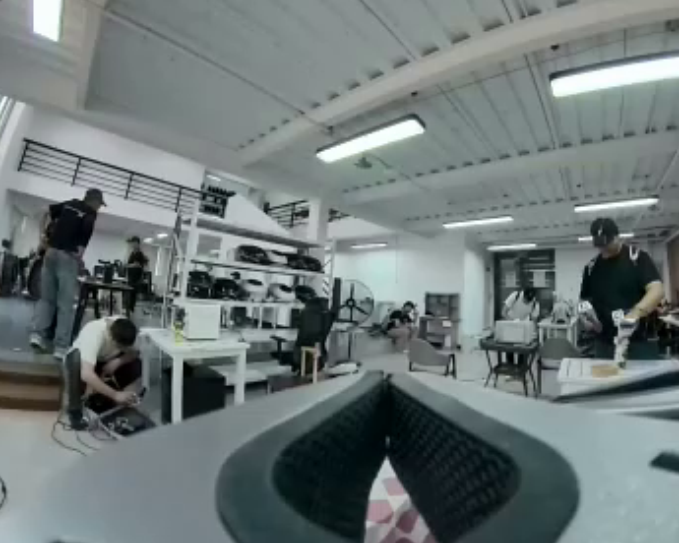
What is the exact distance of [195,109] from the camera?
2.72 meters

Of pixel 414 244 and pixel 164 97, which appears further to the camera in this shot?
pixel 414 244

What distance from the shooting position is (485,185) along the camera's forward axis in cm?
401.1

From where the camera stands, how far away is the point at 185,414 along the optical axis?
205.6 centimetres

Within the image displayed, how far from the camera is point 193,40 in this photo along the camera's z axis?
176.6cm

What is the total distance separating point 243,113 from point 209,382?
2.53 m

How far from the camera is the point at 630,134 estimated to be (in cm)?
205.1

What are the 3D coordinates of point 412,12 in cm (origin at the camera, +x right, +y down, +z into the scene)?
(40.7, -161.0, 139.9)

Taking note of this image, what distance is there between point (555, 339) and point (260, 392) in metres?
3.47

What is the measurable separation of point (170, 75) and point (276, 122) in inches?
45.54

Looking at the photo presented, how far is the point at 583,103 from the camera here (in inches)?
72.55

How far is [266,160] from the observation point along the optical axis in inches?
158.48

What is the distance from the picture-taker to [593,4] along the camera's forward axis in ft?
3.00

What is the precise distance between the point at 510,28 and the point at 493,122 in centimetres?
126.2

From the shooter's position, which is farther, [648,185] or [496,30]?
[648,185]

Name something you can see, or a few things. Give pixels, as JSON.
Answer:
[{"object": "checked cloth", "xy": [398, 520]}]

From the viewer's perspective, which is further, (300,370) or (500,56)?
(300,370)

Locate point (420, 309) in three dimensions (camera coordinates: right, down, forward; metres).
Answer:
(1.543, 0.767, 5.608)
